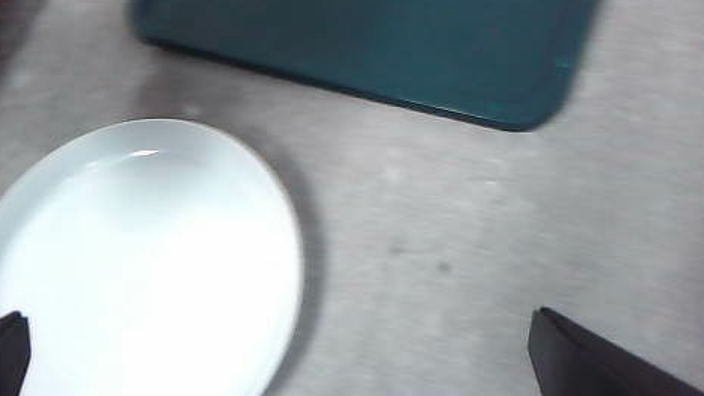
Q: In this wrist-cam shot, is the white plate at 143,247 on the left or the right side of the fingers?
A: left
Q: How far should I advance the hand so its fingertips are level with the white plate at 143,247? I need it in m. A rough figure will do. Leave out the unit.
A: 0.22
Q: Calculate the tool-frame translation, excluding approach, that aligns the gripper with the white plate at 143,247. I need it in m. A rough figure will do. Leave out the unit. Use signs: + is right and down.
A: [-0.07, 0.10]
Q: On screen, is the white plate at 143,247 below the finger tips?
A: no
